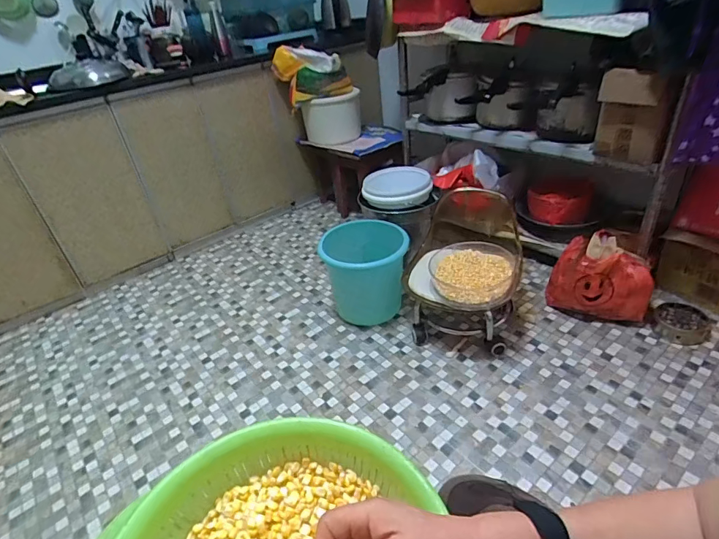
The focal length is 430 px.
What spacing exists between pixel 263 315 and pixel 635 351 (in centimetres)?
121.5

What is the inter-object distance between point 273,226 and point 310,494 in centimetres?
181.6

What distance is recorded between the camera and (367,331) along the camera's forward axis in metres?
1.481

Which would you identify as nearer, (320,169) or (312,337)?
(312,337)

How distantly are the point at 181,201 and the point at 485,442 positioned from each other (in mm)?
1630

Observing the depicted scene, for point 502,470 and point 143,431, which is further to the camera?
point 143,431

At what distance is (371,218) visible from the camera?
1.559m

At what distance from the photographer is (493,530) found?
0.328 metres

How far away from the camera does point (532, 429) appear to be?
3.547 ft

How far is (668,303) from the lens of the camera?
1276 millimetres

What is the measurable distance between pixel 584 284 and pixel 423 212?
1.982 feet

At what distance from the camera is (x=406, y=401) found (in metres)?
1.210

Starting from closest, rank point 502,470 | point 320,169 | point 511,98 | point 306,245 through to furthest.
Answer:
point 502,470 → point 511,98 → point 306,245 → point 320,169

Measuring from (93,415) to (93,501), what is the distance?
0.977ft

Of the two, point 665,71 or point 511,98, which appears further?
point 511,98

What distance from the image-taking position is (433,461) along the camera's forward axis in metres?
1.054

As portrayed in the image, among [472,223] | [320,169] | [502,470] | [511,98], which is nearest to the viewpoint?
[502,470]

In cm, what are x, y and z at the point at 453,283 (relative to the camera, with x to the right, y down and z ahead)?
(27.3, 4.1, 123.6)

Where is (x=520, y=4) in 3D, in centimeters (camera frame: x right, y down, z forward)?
(46.3, -76.3, 122.4)

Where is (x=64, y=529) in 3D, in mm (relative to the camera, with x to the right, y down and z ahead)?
(-696, 616, 1028)

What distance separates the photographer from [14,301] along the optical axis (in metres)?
1.677

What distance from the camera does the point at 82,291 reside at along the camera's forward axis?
5.968 ft

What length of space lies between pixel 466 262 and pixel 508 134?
545 mm
